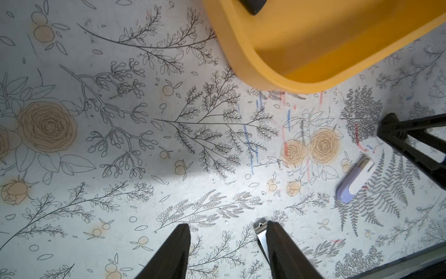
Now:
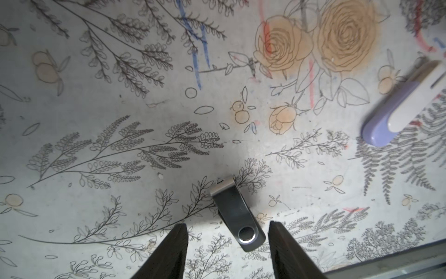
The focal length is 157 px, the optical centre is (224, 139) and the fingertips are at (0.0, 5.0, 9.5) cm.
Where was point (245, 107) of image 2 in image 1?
[275, 182]
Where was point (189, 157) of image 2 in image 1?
[243, 211]
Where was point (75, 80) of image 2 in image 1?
[192, 172]
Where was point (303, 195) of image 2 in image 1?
[306, 232]
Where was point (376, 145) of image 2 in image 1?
[344, 201]
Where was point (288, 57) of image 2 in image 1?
[296, 157]
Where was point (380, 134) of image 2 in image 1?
[345, 195]
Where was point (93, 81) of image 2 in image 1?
[201, 173]
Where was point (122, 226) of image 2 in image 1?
[200, 255]
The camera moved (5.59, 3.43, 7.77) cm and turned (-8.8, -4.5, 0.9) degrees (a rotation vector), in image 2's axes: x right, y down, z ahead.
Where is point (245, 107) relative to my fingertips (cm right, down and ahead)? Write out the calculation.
Same point in image 1: (275, 182)
Lens distortion: small, but non-square pixels can throw off triangulation
Depth by eye ≈ 9.3 cm
Right of the camera = (x - centre x) × depth / focal length = (245 - 224) × 9.3 / 157 = 1.2 cm
Down from the camera = (y - centre y) × depth / focal length = (107 - 139) × 9.3 / 157 = -1.9 cm
From the fingertips = (right, down, depth) - fingertips = (1.2, -1.9, 9.3) - (0.0, 5.0, 9.5) = (1.2, -6.9, -0.2) cm
Would the fingertips close on that exact spot? no
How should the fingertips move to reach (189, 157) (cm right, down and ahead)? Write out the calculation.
Same point in image 1: (243, 211)
Lens distortion: small
Without the rotation = (243, 211) rotated by (8.8, 4.5, -0.9) degrees = (255, 184)
Parallax in x = 255 - 189 = 66 px
Pixels from centre = 255 - 224 = 31 px
Depth = (focal length × move right - pixels from centre × move ahead) / parallax = (157 × 5.59 - 31 × 7.77) / 66 = (877.63 - 240.87) / 66 = 636.76 / 66 = 9.6 cm
Right of the camera = (x - centre x) × depth / focal length = (189 - 224) × 9.6 / 157 = -2.1 cm
Down from the camera = (y - centre y) × depth / focal length = (157 - 139) × 9.6 / 157 = 1.1 cm
From the fingertips = (right, down, depth) - fingertips = (-2.1, 1.1, 9.6) - (0.0, 5.0, 9.5) = (-2.1, -3.9, 0.1) cm
Would the fingertips close on that exact spot? no
